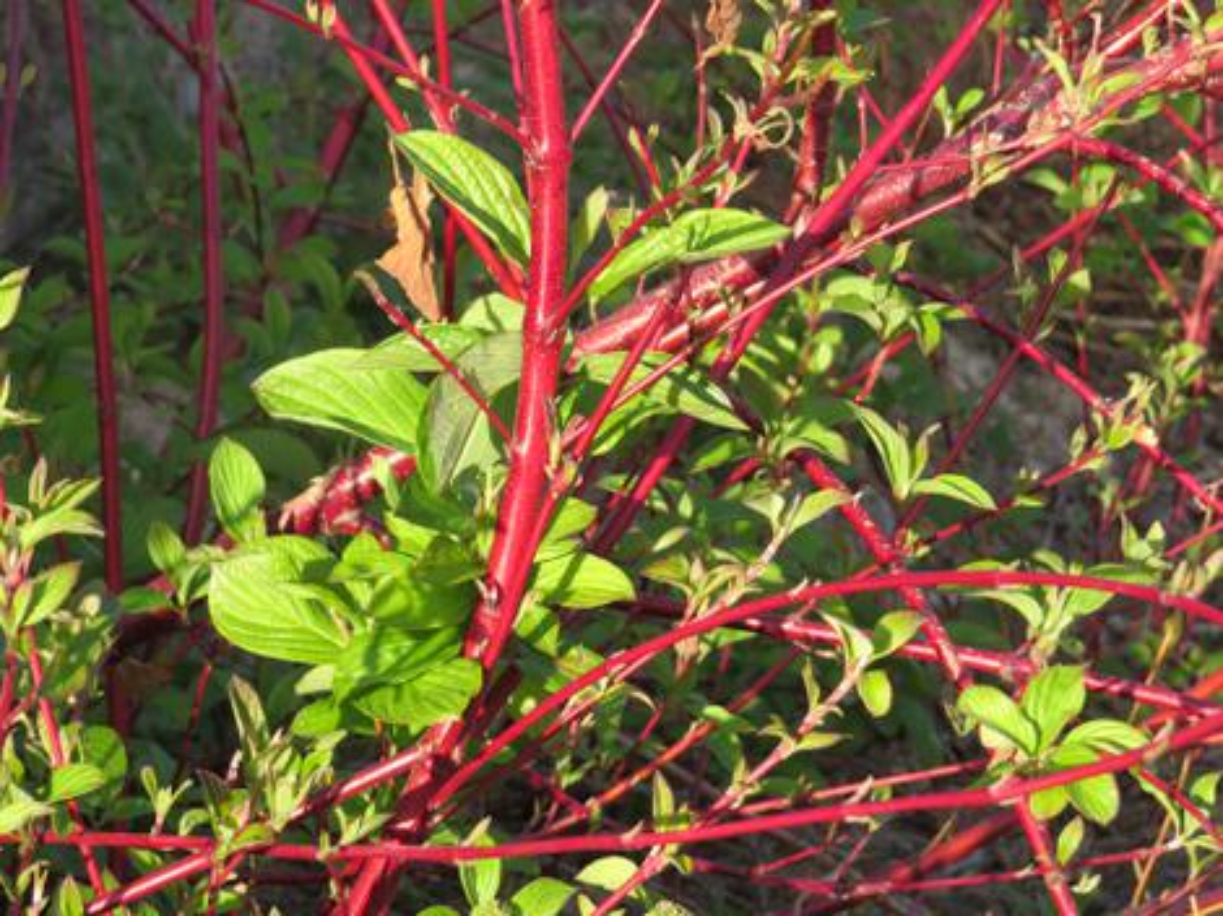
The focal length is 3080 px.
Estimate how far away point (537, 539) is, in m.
0.924
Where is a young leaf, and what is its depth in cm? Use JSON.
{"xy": [688, 245], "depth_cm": 90.7}
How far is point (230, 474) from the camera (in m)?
1.028
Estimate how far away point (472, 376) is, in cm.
93.0
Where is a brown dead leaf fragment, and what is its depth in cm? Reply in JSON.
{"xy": [412, 245], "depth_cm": 91.8}
